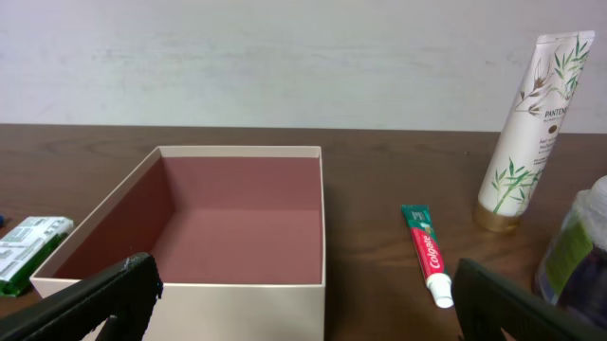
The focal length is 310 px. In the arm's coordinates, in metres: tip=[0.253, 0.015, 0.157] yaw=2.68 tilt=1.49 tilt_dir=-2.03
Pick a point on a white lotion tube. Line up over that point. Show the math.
White lotion tube: at (527, 137)
Where the gripper would land: below the picture
Gap right in the picture ≈ 0.215 m
Gap up in the picture ≈ 0.208 m
Picture right, in the arm's axes = (cos(yaw), sin(yaw)) = (cos(2.68), sin(2.68)) = (-0.895, 0.445)
Picture up, in the arm's axes = (-sin(yaw), cos(yaw)) = (-0.445, -0.895)
Move = gap right · picture right + gap up · picture up = 0.215 · (-0.895, 0.445) + 0.208 · (-0.445, -0.895) = (-0.285, -0.090) m
Goal = tip + move = (0.253, 0.015) + (-0.285, -0.090) = (-0.032, -0.075) m
Length of the move = √((-0.285)² + (-0.090)²) = 0.299 m
Already lined up (within 0.02 m)? 0.299 ≥ 0.02, so no
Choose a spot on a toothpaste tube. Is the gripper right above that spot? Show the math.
Toothpaste tube: at (415, 212)
Where the gripper would land: below the picture
Gap right in the picture ≈ 0.128 m
Gap up in the picture ≈ 0.235 m
Picture right, in the arm's axes = (cos(yaw), sin(yaw)) = (cos(2.68), sin(2.68)) = (-0.895, 0.445)
Picture up, in the arm's axes = (-sin(yaw), cos(yaw)) = (-0.445, -0.895)
Move = gap right · picture right + gap up · picture up = 0.128 · (-0.895, 0.445) + 0.235 · (-0.445, -0.895) = (-0.219, -0.153) m
Goal = tip + move = (0.253, 0.015) + (-0.219, -0.153) = (0.034, -0.138) m
Length of the move = √((-0.219)² + (-0.153)²) = 0.267 m
Lined up (within 0.02 m)? 0.267 ≥ 0.02, so no
